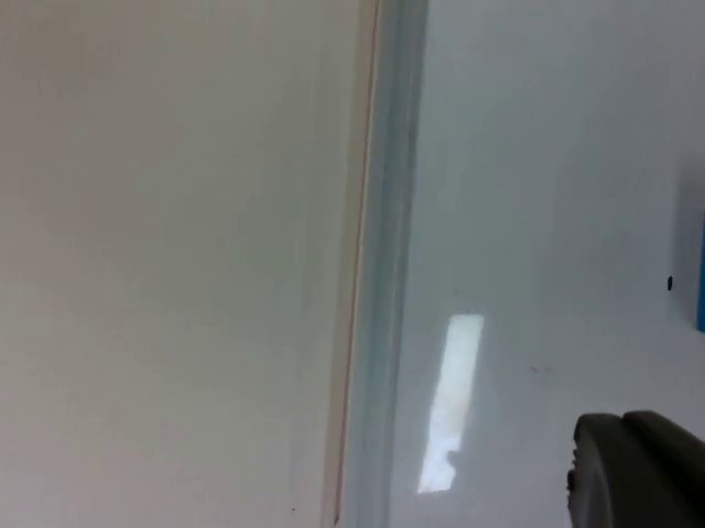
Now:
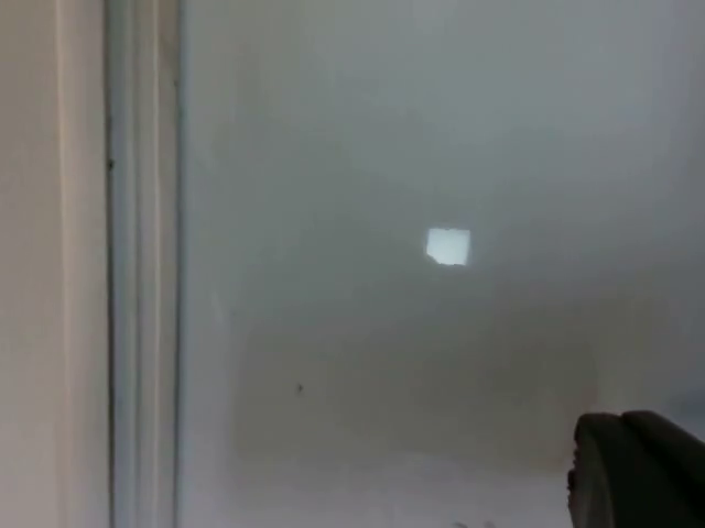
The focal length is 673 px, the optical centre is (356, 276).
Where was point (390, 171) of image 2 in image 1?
[499, 181]
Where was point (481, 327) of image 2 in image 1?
[544, 260]
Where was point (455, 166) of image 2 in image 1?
[529, 180]
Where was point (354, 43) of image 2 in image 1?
[483, 123]
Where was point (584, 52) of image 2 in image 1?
[588, 128]
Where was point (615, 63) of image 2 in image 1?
[604, 133]
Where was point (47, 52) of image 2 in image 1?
[356, 127]
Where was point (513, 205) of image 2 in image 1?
[558, 199]
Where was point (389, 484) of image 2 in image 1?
[500, 339]
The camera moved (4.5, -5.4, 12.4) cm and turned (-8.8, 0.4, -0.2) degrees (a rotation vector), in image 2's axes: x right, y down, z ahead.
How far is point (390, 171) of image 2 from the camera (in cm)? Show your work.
In image 1: (499, 181)
Lens distortion: small
Corrected for the turn = (499, 181) rotated by (8.8, -0.4, 0.2) degrees = (499, 73)
Parallax in x = 499 - 390 = 109 px
Pixels from centre = 499 - 356 = 143 px
Depth = (focal length · move right - pixels from centre · move ahead) / parallax = (673 · 4.5 - 143 · 12.4) / 109 = (3028.5 - 1773.2) / 109 = 1255.3 / 109 = 11.5 cm
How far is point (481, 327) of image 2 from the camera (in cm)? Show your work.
In image 1: (544, 260)
Lens distortion: small
Corrected for the turn = (544, 260) rotated by (8.8, -0.4, 0.2) degrees = (542, 156)
Parallax in y = 156 - 327 = -171 px
Pixels from centre = 156 - 276 = -120 px
Depth = (focal length · move down - pixels from centre · move ahead) / parallax = (673 · (-5.4) - (-120) · 12.4) / (-171) = (-3634.2 - (-1488)) / (-171) = -2146.2 / (-171) = 12.6 cm
